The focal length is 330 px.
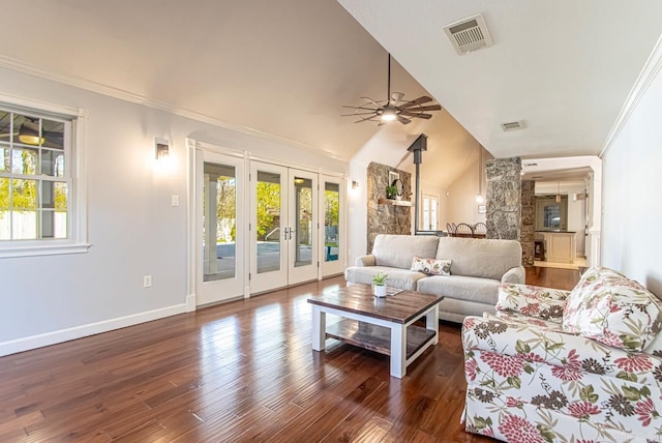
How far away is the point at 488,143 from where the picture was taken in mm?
5410

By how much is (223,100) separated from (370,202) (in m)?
3.91

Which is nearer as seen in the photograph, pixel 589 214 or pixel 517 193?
pixel 517 193

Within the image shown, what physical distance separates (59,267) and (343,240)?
470cm

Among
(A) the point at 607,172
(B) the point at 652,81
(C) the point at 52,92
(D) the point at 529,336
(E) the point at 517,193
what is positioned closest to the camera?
(D) the point at 529,336

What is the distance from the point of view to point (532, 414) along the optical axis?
64.9 inches

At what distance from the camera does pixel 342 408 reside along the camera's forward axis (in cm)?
206

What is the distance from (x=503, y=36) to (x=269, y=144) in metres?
3.68

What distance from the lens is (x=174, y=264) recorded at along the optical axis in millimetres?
4004

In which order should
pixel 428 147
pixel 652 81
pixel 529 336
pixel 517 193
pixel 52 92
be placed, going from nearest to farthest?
pixel 529 336 → pixel 652 81 → pixel 52 92 → pixel 517 193 → pixel 428 147

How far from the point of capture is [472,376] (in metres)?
1.79

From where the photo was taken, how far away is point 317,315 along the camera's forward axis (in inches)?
115

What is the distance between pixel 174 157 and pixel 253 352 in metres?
2.53

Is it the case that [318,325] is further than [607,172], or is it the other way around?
[607,172]

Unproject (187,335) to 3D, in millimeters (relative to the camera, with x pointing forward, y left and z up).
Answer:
(3295, 1444, -1152)

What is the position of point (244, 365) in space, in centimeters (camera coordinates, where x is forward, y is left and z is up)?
(263, 69, -116)

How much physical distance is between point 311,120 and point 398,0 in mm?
3537

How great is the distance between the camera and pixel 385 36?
2.27 metres

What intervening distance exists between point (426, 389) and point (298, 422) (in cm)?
94

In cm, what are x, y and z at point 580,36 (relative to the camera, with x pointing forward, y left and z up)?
(218, -166, 123)

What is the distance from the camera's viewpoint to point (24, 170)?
3.00 metres

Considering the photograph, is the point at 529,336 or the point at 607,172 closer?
the point at 529,336

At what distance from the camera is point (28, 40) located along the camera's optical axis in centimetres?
275
